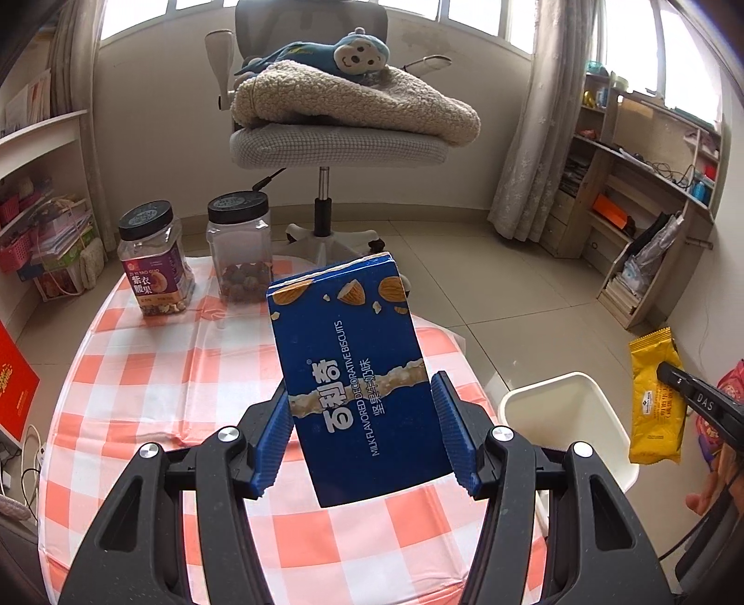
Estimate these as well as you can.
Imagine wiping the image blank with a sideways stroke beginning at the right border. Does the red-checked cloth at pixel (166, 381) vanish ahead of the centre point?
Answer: No
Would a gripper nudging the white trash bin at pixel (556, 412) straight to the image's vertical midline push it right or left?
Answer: Left
